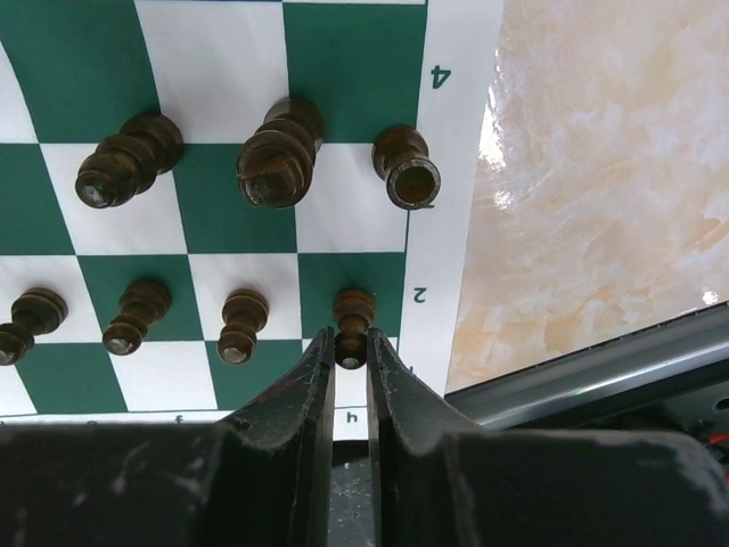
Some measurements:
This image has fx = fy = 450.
What's the distance to the point at (632, 180) from the camera position? No need to be exact. Answer in a sentence. Answer: The depth is 148 mm.
Relative to the camera, is the point at (412, 434) farther off than the point at (707, 411)? Answer: Nope
Which of the point at (145, 366) or the point at (521, 213) is the shorter distance from the camera? Answer in a sentence. Answer: The point at (521, 213) is closer to the camera.
Estimate the camera's range to the point at (429, 236). No need to be exact. Answer in a sentence. Answer: The point at (429, 236) sits about 153 mm away.
